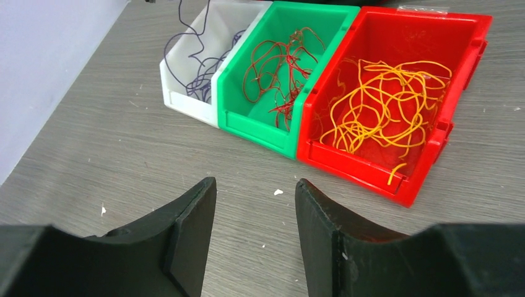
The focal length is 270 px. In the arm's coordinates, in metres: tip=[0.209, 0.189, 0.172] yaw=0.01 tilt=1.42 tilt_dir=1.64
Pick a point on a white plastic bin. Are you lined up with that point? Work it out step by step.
White plastic bin: pixel (234, 15)
Where the gripper would land if lowered straight down: (314, 242)
Error right in the image ≈ -0.073 m
Error up in the image ≈ 0.331 m
Image right, in the arm's axes = (cos(yaw), sin(yaw)) = (cos(0.01), sin(0.01)) = (1.000, 0.010)
Image up, in the arm's axes = (-sin(yaw), cos(yaw)) = (-0.010, 1.000)
Move = error right * image right + error up * image up = -0.073 * (1.000, 0.010) + 0.331 * (-0.010, 1.000) = (-0.076, 0.330) m
Target = tip + move = (0.209, 0.189) + (-0.076, 0.330) = (0.133, 0.519) m
Length of the move = sqrt((-0.076)^2 + 0.330^2) = 0.339 m
Lined up (within 0.02 m)? 0.339 >= 0.02, so no
